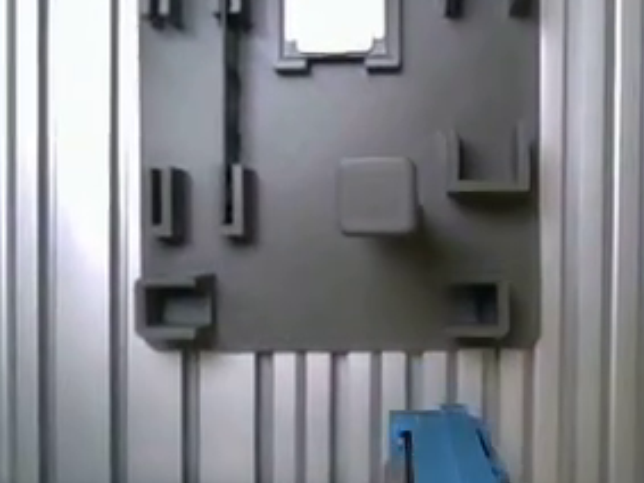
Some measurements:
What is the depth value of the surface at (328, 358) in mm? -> 470
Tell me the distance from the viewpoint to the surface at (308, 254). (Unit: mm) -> 469
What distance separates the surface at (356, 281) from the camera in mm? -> 465
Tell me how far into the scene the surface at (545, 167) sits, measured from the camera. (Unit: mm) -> 461
